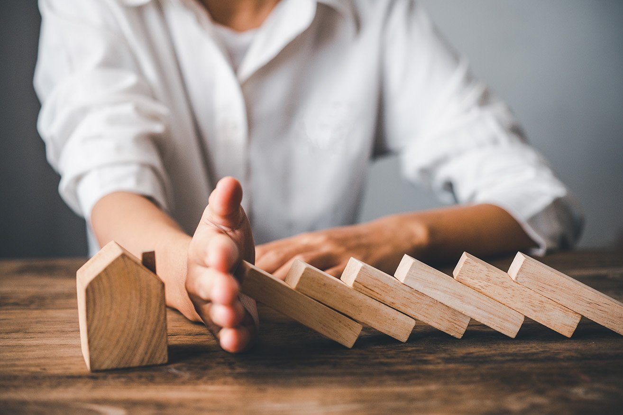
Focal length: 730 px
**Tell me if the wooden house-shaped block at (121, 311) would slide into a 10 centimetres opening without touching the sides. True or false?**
True

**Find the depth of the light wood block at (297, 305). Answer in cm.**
37.6 centimetres, roughly.

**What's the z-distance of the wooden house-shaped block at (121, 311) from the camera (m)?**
Estimated at 0.351 metres.

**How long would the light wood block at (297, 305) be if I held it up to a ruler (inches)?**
It comes to about 2.8 inches.

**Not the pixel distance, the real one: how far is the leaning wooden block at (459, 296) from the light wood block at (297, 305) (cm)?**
Around 8.9 centimetres, point to point.

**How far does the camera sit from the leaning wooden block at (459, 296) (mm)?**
I'd estimate 393 millimetres.

